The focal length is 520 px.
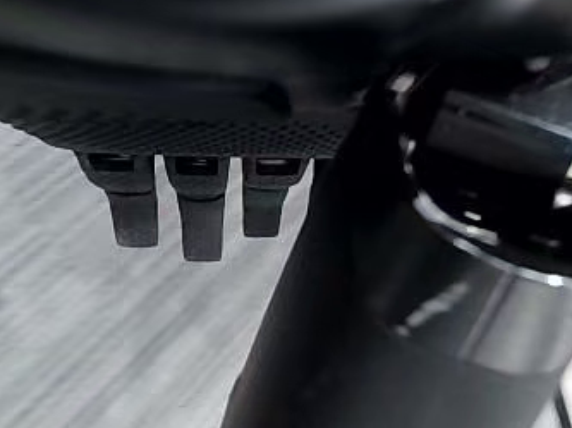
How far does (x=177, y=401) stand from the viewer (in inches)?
29.62

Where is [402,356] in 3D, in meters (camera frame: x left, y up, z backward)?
(-0.014, -0.017, -0.063)

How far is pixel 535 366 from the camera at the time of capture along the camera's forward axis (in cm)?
6.3

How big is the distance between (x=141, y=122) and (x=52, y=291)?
0.61 metres

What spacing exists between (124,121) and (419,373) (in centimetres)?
5.6

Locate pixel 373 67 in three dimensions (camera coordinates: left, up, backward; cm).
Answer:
(-1.0, 1.7, -6.3)

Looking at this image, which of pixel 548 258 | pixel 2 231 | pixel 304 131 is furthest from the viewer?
pixel 2 231

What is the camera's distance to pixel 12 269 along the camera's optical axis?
0.59 metres

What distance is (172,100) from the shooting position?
7.0cm

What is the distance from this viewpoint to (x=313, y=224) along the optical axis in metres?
0.07

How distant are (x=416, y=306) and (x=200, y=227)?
0.469ft

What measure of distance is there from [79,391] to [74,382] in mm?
15

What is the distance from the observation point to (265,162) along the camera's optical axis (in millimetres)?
152

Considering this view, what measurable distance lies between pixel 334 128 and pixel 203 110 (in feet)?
0.07

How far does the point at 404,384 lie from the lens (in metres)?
0.06

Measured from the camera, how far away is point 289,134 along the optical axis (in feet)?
0.29

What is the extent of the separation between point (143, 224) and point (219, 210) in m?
0.03

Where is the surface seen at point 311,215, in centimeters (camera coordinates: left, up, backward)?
(-0.4, 0.0, -7.4)

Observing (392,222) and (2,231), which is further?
(2,231)

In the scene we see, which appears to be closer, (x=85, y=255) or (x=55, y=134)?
(x=55, y=134)

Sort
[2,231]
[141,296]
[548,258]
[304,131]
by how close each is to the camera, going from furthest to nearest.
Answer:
[141,296], [2,231], [304,131], [548,258]

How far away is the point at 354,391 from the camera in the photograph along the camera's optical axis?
0.07m
